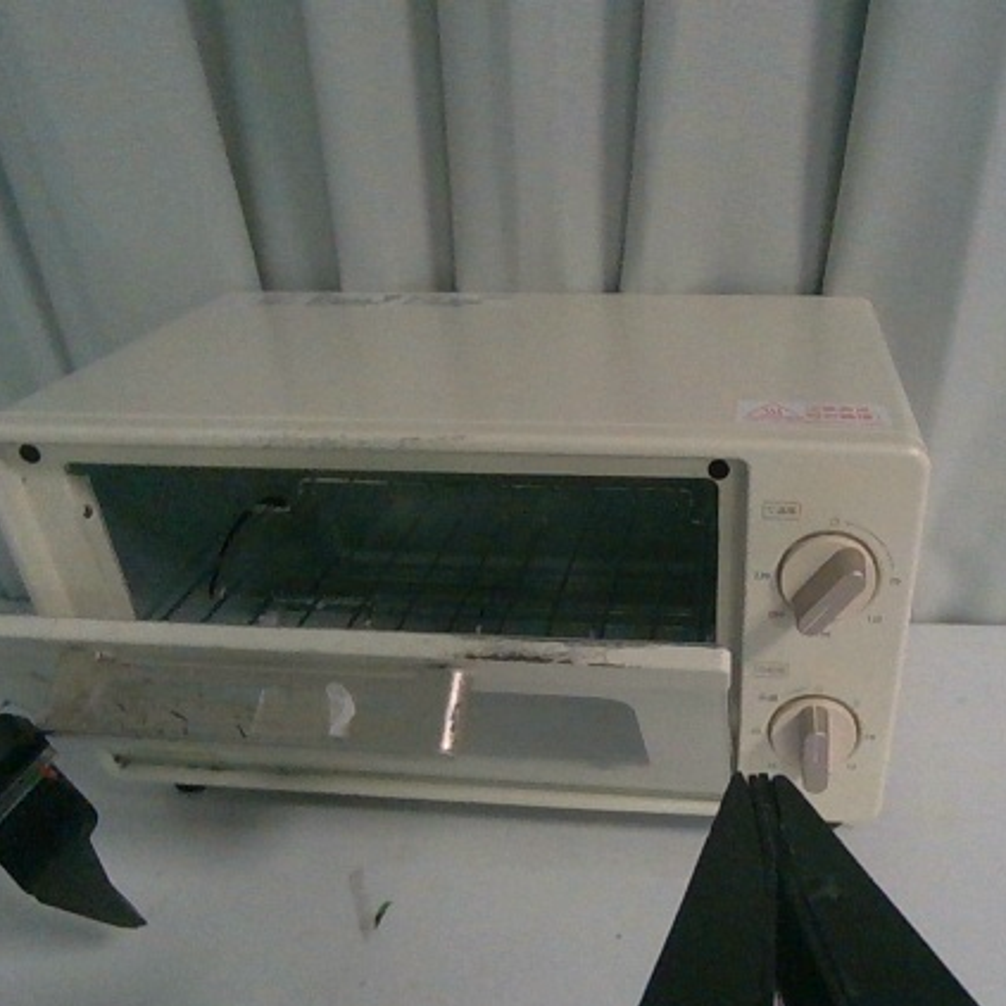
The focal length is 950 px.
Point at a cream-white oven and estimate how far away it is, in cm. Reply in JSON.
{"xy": [574, 552], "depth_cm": 57.3}
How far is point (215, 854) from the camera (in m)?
0.442
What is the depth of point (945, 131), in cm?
43.7
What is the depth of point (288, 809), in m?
0.467
